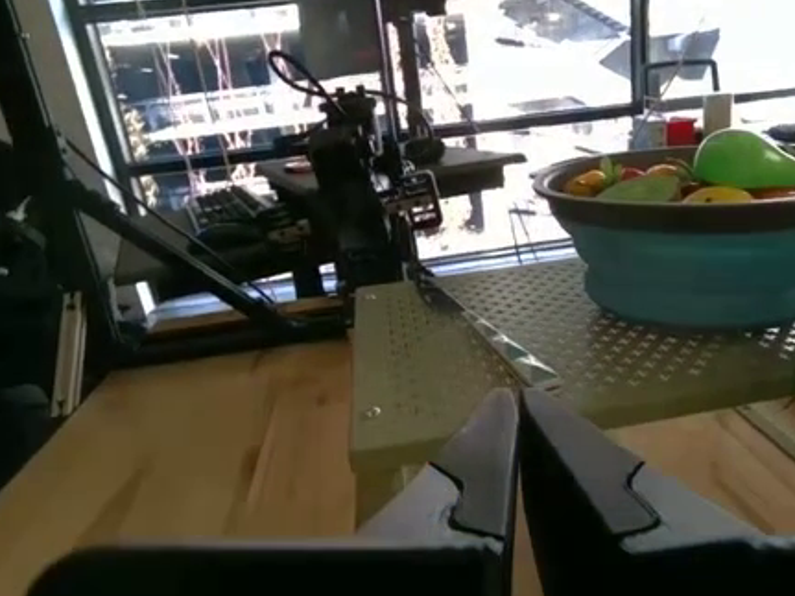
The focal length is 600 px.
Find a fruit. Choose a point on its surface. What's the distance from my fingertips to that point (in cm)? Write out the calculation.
Where the fingertips would meet: pixel (525, 408), depth ≈ 10.9 cm
Fruit: pixel (740, 159), depth ≈ 34.5 cm
Forward = object depth - fingertip depth = 34.5 - 10.9 = 23.6 cm
Right of the fingertips ≈ 14.8 cm
Down from the fingertips ≈ -10.4 cm
Straight-line distance = √(forward² + right² + down²) = √(23.6² + 14.8² + (-10.4)²) = 29.7 cm
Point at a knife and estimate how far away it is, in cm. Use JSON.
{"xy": [535, 373], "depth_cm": 28.1}
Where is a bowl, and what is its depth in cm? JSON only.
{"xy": [696, 266], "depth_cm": 29.0}
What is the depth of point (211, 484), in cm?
50.2
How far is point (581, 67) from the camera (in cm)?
364.1
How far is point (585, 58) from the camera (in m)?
3.626
